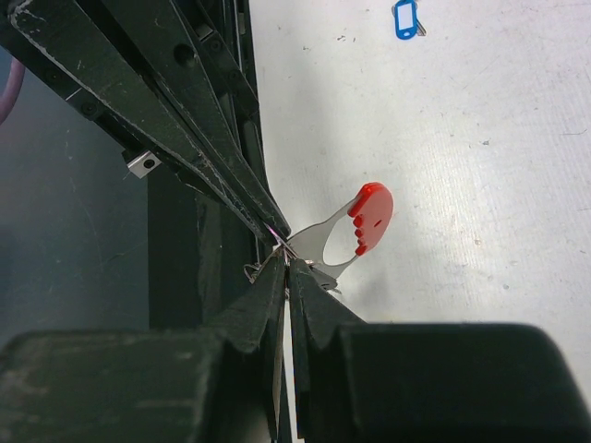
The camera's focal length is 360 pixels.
**Question:** distance point (463, 206) and point (435, 114)
[millimetres] Roughly is fine. Answer in JSON.
**Answer:** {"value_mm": 96}

**Question:** Determine the distance from point (328, 77) to point (476, 25). [millimetres] Roughly is fine. Answer in JSON.
**Answer:** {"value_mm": 156}

**Question:** How far into the scene is point (476, 25), counting from the camera (millimetres)? Roughly is fine. Answer in JSON.
**Answer:** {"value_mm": 364}

**Question:** Find which of point (463, 206) and point (286, 145) lies farther from the camera. Answer in JSON.
**Answer:** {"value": "point (286, 145)"}

**Question:** Using depth, how far is point (210, 256) from point (581, 335) (millimetres)? Roughly is fine. Answer in JSON.
**Answer:** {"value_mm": 344}

**Question:** camera to point (210, 256) distance pls
[millimetres] Roughly is fine. Answer in JSON.
**Answer:** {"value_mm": 404}

**Question:** between point (435, 114) and point (581, 335) which is further from camera
Answer in JSON.
**Answer:** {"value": "point (435, 114)"}

**Question:** What distance is point (328, 77) from the camera at (millimetres)? Roughly is fine. Answer in JSON.
**Answer:** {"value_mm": 406}

